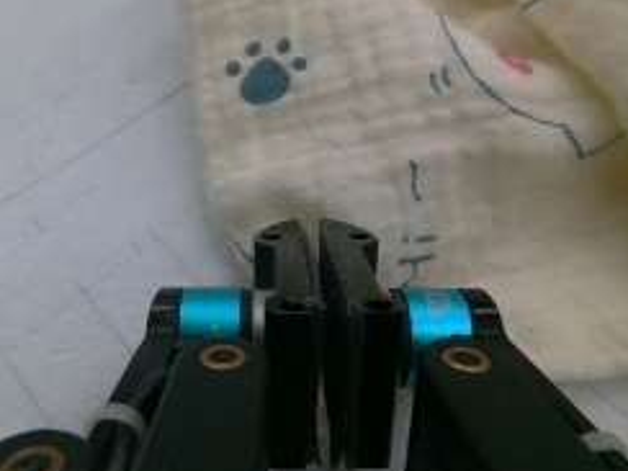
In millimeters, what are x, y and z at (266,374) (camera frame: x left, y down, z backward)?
(6, 17, -67)

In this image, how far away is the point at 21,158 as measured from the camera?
0.440 feet

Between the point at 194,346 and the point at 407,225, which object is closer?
the point at 194,346

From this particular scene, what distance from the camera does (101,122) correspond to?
141mm

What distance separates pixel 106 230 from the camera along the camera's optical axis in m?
0.124

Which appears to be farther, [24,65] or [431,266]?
[24,65]

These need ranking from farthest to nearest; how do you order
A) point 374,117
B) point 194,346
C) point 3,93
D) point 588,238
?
point 3,93
point 588,238
point 374,117
point 194,346

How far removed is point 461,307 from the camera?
8.2 cm

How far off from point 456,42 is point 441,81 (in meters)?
0.012

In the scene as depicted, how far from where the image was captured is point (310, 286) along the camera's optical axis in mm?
82

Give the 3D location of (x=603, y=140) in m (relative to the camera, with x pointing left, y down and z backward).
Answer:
(-0.058, -0.019, -0.119)

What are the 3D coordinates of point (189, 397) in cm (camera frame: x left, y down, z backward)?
(1.4, 1.8, -6.2)

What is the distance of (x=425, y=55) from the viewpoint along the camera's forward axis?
105 millimetres

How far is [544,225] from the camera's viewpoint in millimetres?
114

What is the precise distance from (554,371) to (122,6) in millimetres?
151

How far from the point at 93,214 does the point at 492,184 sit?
0.284 feet

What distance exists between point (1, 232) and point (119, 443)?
83 millimetres

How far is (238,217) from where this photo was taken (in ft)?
0.329

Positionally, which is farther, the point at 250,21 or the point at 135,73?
the point at 135,73

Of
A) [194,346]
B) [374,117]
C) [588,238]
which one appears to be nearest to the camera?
[194,346]

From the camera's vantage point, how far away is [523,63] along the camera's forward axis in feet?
0.393

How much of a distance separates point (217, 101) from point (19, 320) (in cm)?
6.2
